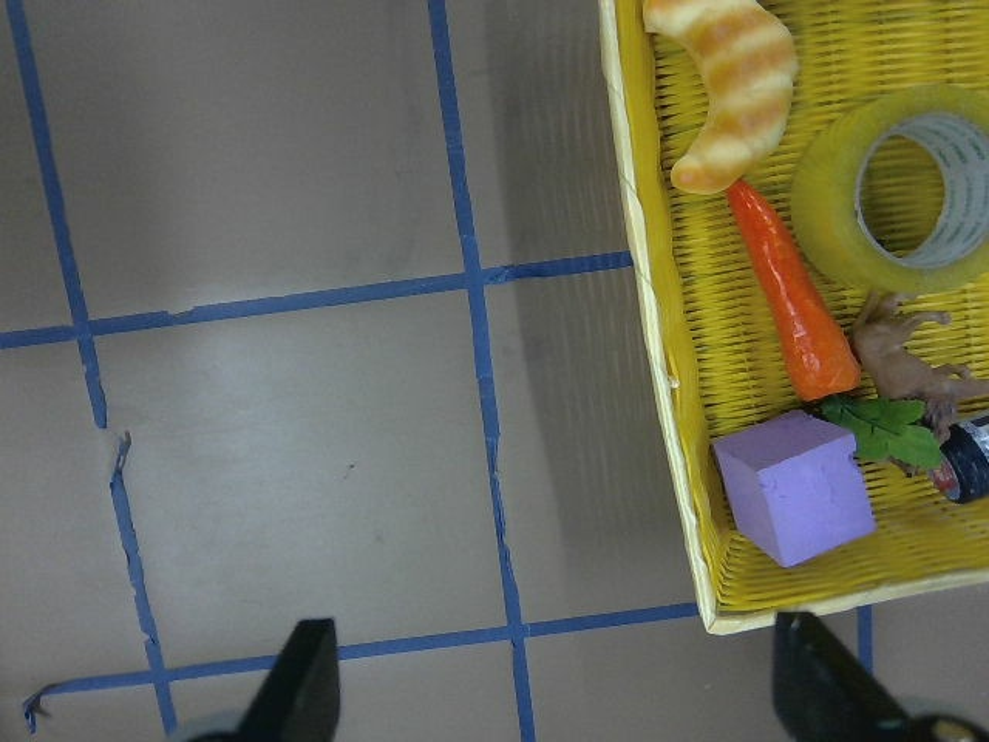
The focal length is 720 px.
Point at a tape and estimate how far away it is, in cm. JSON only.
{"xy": [943, 116], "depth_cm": 37.5}
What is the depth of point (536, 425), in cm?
45.6
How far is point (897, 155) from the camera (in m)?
0.43
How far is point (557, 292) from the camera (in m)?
0.44
